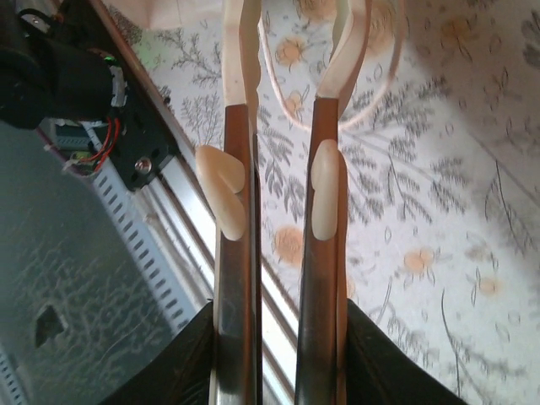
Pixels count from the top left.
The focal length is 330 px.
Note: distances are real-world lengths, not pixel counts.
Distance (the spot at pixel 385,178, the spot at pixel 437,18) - 3.9 in
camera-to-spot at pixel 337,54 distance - 3.6 in
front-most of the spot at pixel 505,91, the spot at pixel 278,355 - the spot at pixel 505,91
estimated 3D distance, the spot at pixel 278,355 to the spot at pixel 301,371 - 8.2 in
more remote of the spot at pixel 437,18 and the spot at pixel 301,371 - the spot at pixel 437,18
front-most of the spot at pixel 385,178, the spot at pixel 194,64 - the spot at pixel 385,178
